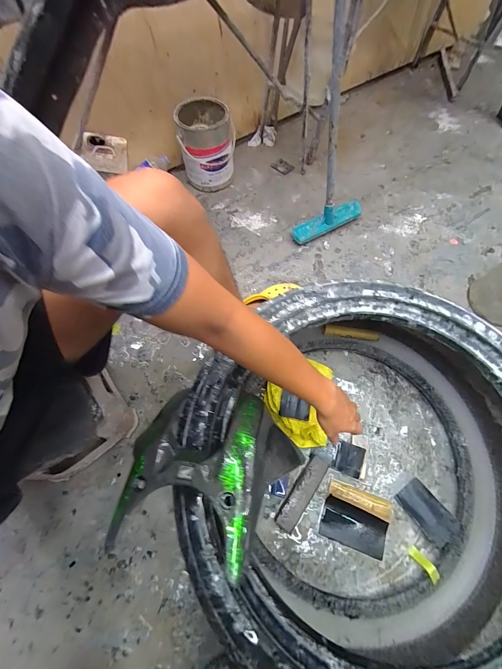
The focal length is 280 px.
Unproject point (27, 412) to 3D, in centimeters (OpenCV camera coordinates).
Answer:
(-33.5, 11.7, 42.2)

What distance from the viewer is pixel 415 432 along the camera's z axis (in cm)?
69.2

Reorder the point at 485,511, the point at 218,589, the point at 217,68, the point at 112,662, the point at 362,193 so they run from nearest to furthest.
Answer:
the point at 218,589
the point at 112,662
the point at 485,511
the point at 217,68
the point at 362,193

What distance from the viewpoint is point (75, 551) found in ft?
1.943

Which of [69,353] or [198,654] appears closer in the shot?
[69,353]

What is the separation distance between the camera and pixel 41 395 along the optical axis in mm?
435

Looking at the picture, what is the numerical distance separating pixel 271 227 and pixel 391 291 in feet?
1.693

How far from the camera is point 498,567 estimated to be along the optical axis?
554 millimetres

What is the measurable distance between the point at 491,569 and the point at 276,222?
1.005 metres

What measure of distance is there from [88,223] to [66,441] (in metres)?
0.417

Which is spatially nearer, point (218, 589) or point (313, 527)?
point (218, 589)

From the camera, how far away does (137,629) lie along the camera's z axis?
547mm

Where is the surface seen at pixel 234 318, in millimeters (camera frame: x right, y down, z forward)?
(-18, -18, 304)

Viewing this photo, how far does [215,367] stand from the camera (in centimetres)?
49.0

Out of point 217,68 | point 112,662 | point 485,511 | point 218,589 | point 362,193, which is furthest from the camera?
point 362,193

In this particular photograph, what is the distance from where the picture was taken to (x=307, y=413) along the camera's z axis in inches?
26.01

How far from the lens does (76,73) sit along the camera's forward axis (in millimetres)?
473

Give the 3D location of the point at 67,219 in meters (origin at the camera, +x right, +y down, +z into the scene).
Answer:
(-0.111, -0.070, 0.171)

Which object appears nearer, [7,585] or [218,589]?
[218,589]

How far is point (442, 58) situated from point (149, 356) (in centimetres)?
184.6

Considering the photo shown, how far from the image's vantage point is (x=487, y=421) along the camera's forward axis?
0.655 m

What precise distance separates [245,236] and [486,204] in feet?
2.831

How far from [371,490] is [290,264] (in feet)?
2.055
